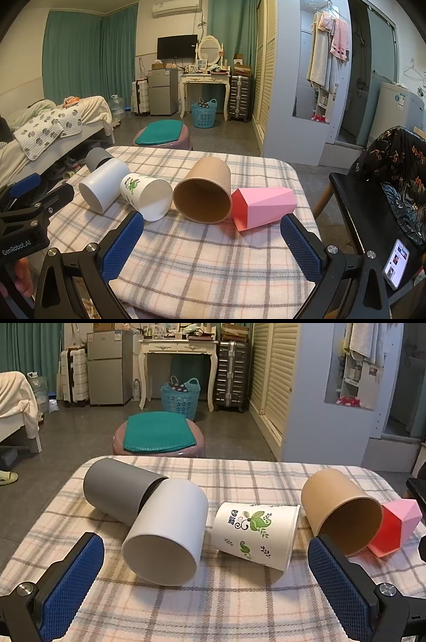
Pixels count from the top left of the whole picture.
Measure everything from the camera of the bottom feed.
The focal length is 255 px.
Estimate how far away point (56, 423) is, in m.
2.069
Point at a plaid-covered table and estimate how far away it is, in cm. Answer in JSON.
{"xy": [214, 627], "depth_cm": 18.8}
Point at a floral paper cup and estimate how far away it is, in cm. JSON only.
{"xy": [258, 534], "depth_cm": 22.7}
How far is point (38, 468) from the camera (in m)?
1.360
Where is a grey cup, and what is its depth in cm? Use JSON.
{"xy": [115, 489], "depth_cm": 27.2}
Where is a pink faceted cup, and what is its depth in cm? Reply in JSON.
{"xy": [399, 526], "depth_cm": 22.6}
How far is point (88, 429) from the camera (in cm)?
197.4
